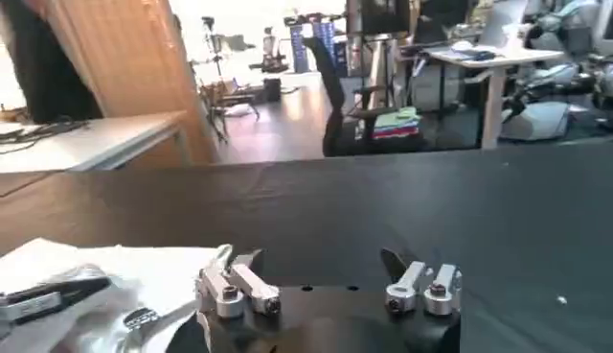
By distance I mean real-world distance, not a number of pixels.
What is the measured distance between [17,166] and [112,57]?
0.690 m

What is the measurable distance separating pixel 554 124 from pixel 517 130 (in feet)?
0.868

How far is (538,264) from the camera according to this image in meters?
0.313

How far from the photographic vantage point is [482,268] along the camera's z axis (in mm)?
319

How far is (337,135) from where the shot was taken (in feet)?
5.647

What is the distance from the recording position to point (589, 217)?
1.203 feet

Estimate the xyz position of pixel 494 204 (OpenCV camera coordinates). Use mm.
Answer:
(248, 32, 414)

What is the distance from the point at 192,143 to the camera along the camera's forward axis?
1375 mm

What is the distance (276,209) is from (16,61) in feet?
5.581

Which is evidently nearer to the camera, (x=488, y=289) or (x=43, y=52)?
(x=488, y=289)

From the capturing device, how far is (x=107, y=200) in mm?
597

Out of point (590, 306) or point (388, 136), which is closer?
point (590, 306)

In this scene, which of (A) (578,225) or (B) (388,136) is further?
(B) (388,136)

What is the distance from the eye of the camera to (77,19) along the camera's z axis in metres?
1.352

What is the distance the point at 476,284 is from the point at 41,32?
1.898 metres

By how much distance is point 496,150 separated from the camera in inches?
21.74

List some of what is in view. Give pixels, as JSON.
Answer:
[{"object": "shirt", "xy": [67, 264]}]

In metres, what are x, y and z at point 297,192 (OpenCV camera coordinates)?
(-0.019, 0.019, 0.517)
